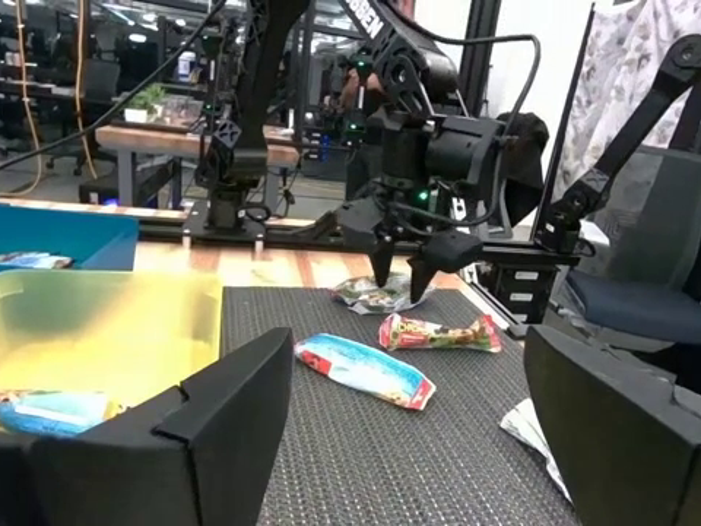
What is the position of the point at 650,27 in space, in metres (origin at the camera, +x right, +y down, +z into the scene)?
(1.445, -1.135, 2.208)

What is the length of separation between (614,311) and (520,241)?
1.076m

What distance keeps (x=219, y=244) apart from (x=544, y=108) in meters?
2.858

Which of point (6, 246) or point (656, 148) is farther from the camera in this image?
point (656, 148)

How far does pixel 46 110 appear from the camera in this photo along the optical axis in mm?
3728

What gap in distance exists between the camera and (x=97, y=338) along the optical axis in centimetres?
44.8

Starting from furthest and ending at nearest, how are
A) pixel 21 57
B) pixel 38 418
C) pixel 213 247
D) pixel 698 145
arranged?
pixel 21 57, pixel 698 145, pixel 213 247, pixel 38 418

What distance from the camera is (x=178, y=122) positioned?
7.176 feet

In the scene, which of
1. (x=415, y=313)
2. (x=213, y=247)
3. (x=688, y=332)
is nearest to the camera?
(x=415, y=313)

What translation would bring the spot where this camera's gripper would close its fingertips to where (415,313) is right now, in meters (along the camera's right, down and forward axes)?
(0.068, 0.043, 0.483)

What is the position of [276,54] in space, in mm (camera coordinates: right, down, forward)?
(-98, -277, 636)

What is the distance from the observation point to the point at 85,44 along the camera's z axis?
3.568 m

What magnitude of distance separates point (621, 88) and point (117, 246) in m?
2.636

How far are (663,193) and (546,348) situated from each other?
2.324m

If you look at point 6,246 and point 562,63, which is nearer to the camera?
point 6,246

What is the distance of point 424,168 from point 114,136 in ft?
5.796

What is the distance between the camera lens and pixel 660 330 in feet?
5.571

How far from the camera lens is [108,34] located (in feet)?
11.731

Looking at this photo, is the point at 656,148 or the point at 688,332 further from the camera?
the point at 656,148

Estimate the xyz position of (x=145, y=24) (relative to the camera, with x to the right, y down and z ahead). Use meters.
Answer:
(-1.508, -1.759, 3.542)

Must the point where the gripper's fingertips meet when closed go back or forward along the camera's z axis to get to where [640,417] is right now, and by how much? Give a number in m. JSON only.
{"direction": "back", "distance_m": 0.043}

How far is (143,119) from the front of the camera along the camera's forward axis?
214.6 cm

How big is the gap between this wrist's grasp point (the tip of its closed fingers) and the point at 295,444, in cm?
27.3

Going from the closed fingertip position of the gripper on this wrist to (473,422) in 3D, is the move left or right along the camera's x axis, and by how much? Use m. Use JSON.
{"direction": "right", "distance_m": 0.091}

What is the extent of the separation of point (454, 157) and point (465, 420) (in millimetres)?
244

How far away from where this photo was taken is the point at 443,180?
0.484 meters

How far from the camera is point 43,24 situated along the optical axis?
359.2 cm
